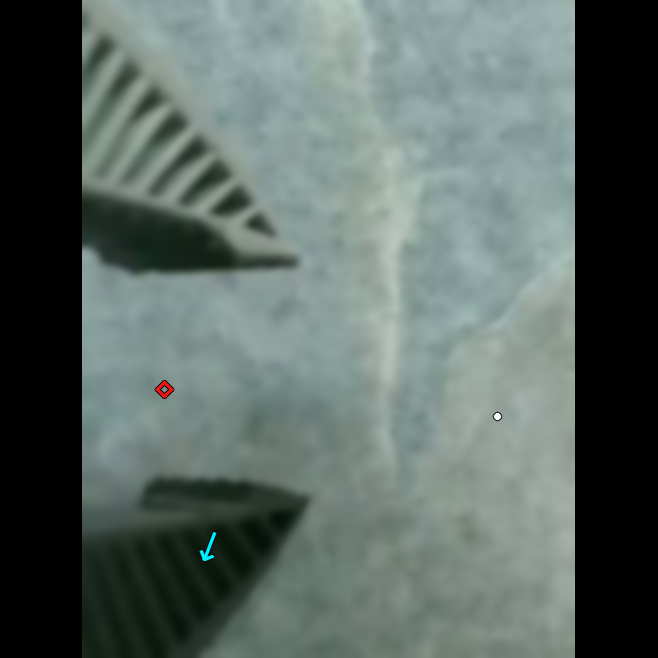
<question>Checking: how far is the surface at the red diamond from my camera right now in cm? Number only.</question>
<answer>14.5</answer>
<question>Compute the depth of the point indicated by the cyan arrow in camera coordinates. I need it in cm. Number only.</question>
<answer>10.9</answer>
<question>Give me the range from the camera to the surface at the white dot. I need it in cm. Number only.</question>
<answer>14.7</answer>
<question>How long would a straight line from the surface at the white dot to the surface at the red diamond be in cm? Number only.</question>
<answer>4.5</answer>
